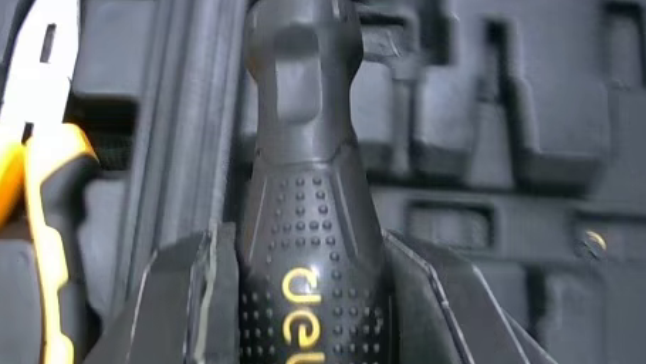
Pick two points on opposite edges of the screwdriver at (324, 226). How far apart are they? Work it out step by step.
Physical size ≈ 2.0 cm
Opposite edges: (240, 228), (377, 225)
Size in the image = √((377 - 240)² + (228 - 225)²) = 137 px
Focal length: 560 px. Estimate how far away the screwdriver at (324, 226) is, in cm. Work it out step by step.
Depth = focal length × physical size / size in the image = 560 × 2.0 / 137 = 8.2 cm
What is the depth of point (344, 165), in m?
0.086
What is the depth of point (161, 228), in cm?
13.0
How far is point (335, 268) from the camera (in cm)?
7.6
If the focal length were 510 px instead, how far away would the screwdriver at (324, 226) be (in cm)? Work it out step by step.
Depth = focal length × physical size / size in the image = 510 × 2.0 / 137 = 7.4 cm
